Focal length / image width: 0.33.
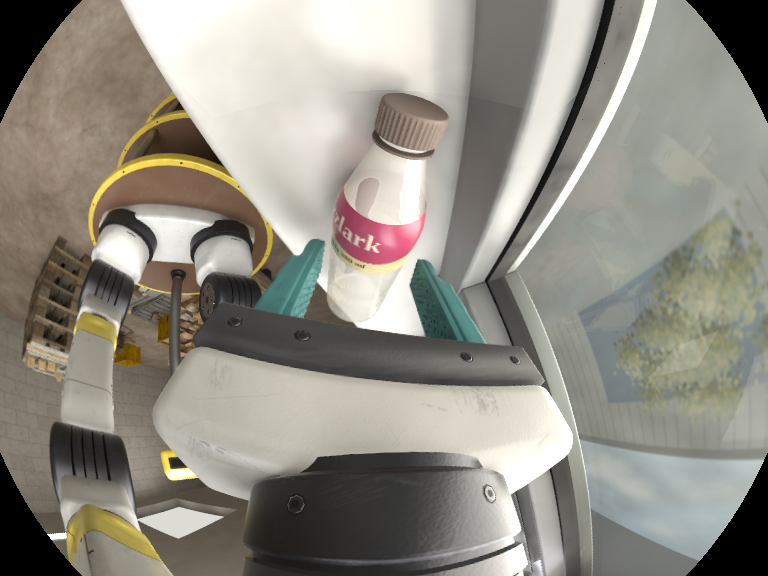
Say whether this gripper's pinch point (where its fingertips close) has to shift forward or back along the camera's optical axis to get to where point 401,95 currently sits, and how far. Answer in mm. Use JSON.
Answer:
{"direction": "back", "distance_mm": 93}

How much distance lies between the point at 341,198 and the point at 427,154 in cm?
5.4

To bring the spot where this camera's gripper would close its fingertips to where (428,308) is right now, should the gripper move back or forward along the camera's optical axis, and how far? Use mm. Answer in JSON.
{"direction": "back", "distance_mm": 40}

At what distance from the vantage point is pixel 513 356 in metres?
0.080

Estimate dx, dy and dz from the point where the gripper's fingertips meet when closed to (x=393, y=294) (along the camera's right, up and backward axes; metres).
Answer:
(0.025, -0.027, -0.174)

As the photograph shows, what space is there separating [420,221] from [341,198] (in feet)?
0.150

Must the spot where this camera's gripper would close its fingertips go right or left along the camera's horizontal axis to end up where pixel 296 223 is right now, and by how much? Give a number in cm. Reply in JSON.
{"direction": "left", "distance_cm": 5.3}

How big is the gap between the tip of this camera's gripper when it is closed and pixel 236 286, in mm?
409

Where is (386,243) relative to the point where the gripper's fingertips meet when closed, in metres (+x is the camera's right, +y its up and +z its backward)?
(0.012, 0.006, 0.051)

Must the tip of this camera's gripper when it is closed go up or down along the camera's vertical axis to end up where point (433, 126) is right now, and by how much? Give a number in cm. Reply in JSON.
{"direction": "up", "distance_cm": 4.7}

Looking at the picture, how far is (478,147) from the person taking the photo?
12.5cm

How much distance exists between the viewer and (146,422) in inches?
117.84

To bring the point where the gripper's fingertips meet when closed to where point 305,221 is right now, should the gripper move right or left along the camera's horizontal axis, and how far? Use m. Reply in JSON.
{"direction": "left", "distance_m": 0.047}

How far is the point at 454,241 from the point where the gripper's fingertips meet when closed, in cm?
9.4

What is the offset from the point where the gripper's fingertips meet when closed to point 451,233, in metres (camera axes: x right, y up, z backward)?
(0.076, 0.034, -0.046)

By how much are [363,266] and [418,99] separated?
0.100m

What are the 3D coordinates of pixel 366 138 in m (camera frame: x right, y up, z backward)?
(-0.010, 0.085, -0.126)

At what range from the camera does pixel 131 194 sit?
0.322m

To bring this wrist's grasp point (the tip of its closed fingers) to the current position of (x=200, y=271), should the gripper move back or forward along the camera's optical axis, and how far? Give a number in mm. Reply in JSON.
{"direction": "forward", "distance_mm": 266}

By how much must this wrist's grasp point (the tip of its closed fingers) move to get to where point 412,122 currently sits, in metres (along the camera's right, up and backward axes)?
(0.022, 0.047, 0.101)
